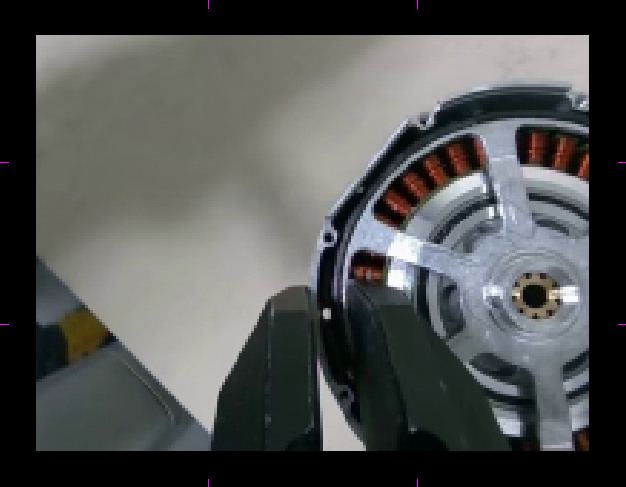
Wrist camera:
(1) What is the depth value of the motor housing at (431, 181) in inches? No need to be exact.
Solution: 4 in.
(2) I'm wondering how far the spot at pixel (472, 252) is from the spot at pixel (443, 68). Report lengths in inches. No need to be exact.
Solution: 3 in.
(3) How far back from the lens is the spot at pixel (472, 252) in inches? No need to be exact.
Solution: 4 in.
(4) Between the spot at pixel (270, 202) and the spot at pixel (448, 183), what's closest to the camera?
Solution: The spot at pixel (448, 183).
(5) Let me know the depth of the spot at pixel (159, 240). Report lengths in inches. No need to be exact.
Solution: 6 in.
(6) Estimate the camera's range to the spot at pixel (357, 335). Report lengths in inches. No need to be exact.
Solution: 4 in.
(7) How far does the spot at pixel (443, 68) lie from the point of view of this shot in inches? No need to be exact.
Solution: 6 in.
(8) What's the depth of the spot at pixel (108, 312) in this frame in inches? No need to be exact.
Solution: 6 in.
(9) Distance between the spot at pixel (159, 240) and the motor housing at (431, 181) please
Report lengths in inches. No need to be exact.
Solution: 4 in.
